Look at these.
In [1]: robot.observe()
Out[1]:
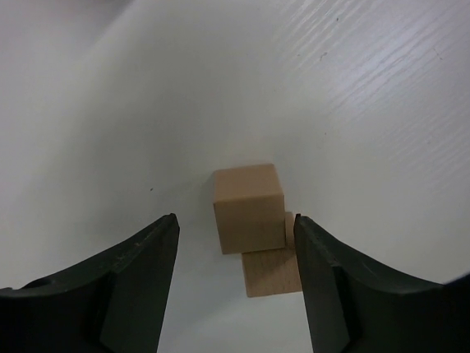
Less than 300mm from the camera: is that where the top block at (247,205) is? Yes
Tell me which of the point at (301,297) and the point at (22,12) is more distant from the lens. I'd go with the point at (301,297).
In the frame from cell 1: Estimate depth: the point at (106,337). 76mm from the camera.
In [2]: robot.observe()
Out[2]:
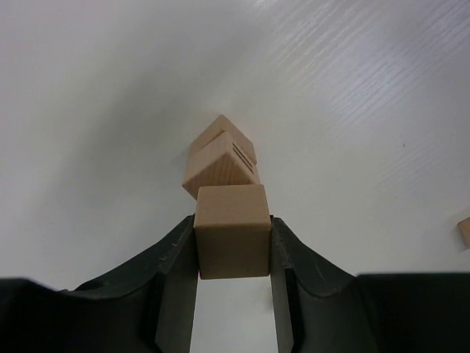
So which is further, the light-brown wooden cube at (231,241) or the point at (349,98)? Probably the point at (349,98).
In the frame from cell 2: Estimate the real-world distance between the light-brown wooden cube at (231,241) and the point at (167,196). Best guess: 112mm.
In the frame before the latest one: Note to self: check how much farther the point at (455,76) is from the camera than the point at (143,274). The gap is 40mm.
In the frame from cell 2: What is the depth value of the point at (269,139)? 214mm or so.
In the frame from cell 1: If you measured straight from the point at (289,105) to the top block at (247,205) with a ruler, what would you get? Best guess: 50mm.
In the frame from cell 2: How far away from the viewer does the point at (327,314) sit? Close to 47mm.
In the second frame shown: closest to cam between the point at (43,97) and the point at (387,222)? the point at (43,97)
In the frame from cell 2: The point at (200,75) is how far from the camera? About 193mm from the camera.
